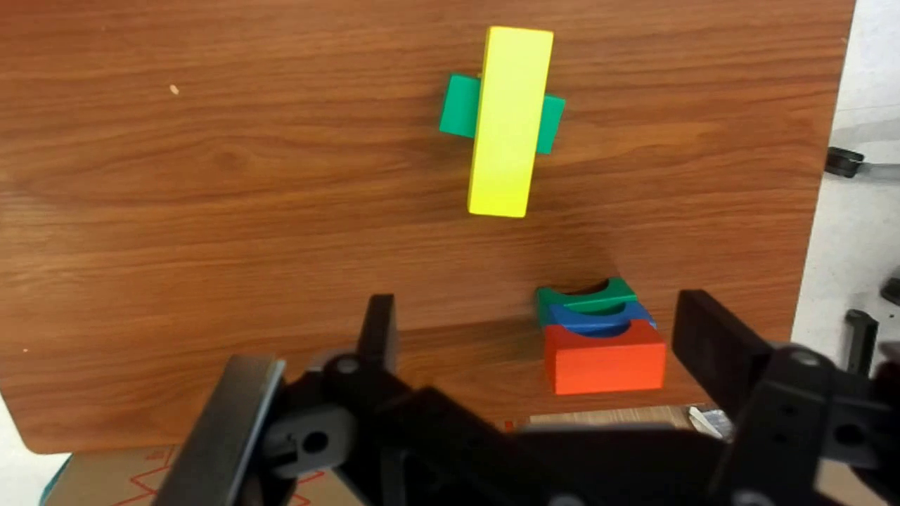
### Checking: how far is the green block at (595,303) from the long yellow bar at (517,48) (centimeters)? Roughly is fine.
About 18 cm

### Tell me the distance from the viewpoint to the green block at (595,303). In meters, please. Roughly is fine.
About 0.35 m

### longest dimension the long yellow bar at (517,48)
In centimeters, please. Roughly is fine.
About 9 cm

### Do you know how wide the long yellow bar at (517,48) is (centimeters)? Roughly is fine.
About 3 cm

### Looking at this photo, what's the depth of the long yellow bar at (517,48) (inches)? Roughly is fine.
About 10 in

